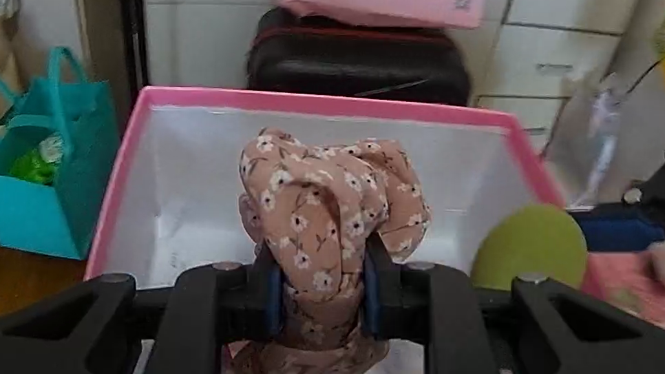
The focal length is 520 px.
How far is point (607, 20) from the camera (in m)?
1.011
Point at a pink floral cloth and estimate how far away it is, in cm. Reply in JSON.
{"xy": [314, 206], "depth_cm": 12.1}
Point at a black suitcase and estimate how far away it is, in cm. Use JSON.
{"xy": [318, 56], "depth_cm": 76.5}
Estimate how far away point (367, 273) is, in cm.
11.5
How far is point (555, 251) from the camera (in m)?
0.151
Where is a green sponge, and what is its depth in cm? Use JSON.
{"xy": [540, 237], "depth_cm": 15.4}
